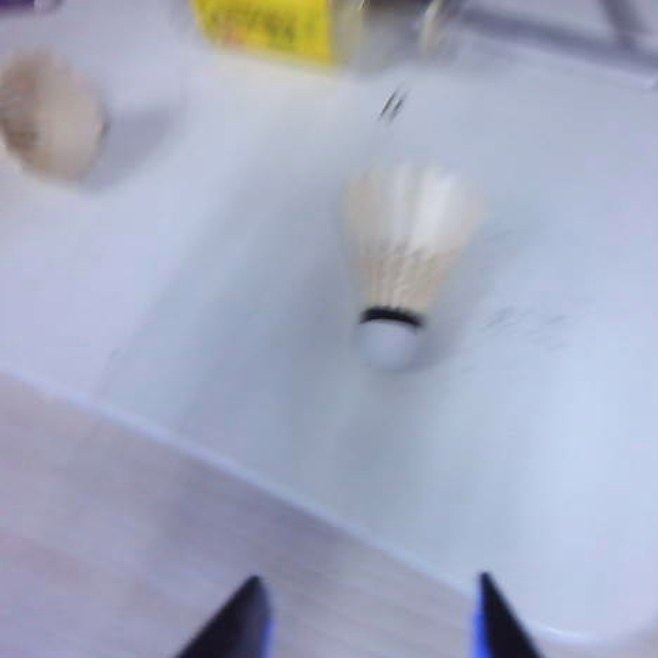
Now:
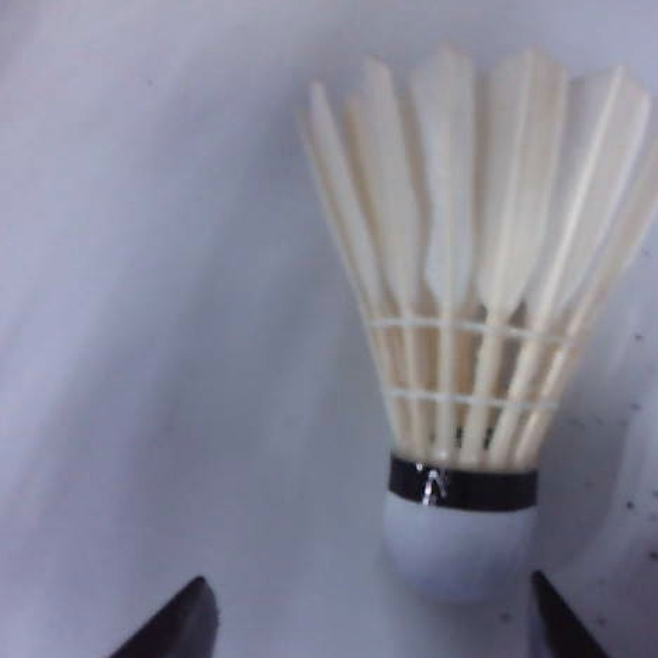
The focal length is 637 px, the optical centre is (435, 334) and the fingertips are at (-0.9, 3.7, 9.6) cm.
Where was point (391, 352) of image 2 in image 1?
[367, 267]
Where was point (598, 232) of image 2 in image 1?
[448, 230]
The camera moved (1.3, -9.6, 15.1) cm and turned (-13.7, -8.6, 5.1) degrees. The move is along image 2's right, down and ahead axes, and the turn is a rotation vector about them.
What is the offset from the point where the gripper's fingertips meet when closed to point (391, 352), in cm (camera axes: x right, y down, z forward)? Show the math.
In image 1: (367, 267)
Lens distortion: small
Corrected for the turn = (367, 267) rotated by (13.7, 8.6, -5.1) degrees = (449, 109)
Parallax in y = 109 - 352 = -243 px
Pixels from centre = 109 - 334 = -225 px
Depth = (focal length × move down - pixels from centre × move ahead) / parallax = (637 × (-9.6) - (-225) × 15.1) / (-243) = (-6115.2 - (-3397.5)) / (-243) = -2717.7 / (-243) = 11.2 cm
Right of the camera = (x - centre x) × depth / focal length = (391 - 435) × 11.2 / 637 = -0.8 cm
Down from the camera = (y - centre y) × depth / focal length = (352 - 334) × 11.2 / 637 = 0.3 cm
Offset = (right, down, depth) - fingertips = (-0.8, 0.3, 11.2) - (-0.9, 3.7, 9.6) = (0.1, -3.4, 1.6) cm
Would the fingertips close on that exact spot? no
